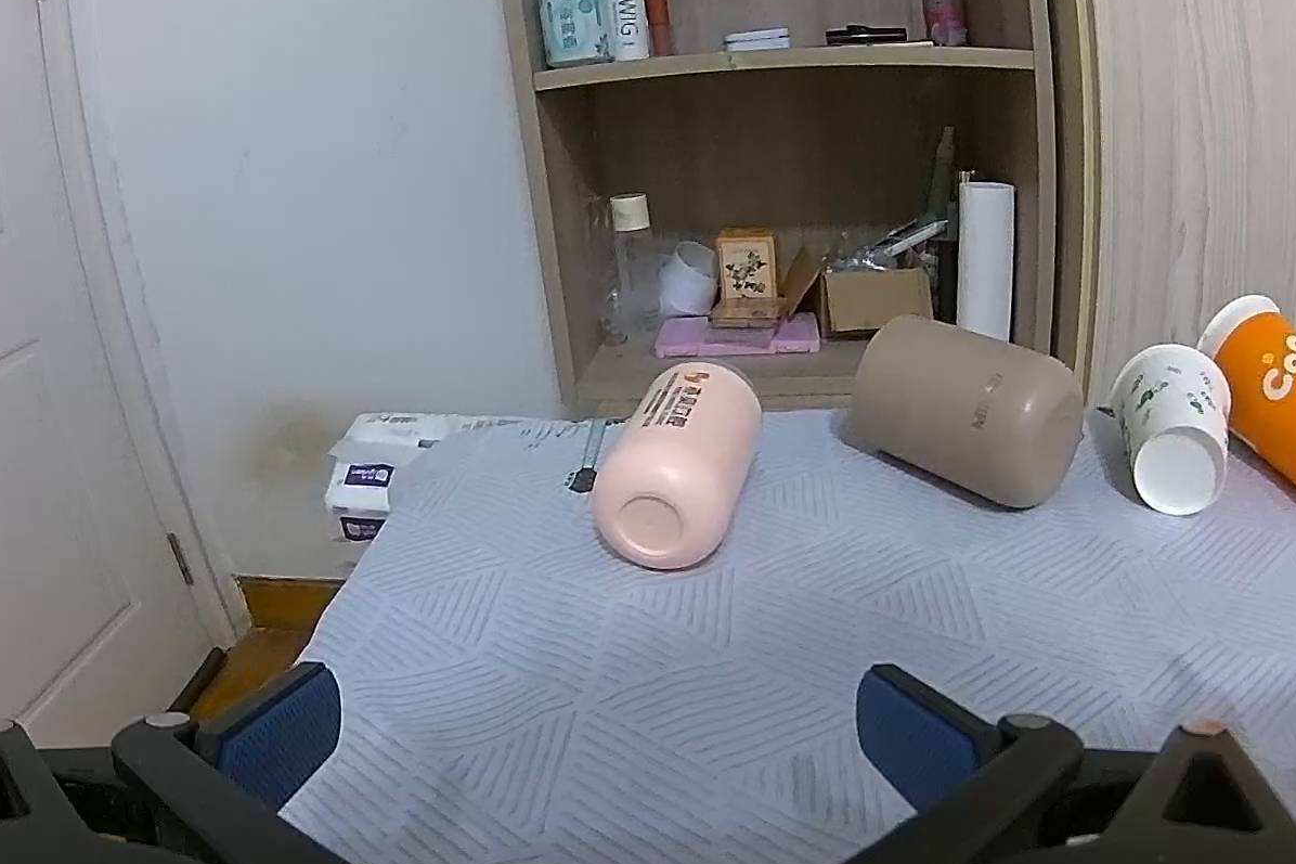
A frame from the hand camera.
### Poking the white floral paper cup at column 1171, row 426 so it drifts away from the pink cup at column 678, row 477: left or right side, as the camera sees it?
Left

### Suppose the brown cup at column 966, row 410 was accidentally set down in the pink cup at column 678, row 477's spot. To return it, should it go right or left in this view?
Right

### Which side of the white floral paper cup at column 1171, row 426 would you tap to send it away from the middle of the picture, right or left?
Left

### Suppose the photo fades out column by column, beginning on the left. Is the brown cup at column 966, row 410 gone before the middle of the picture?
No

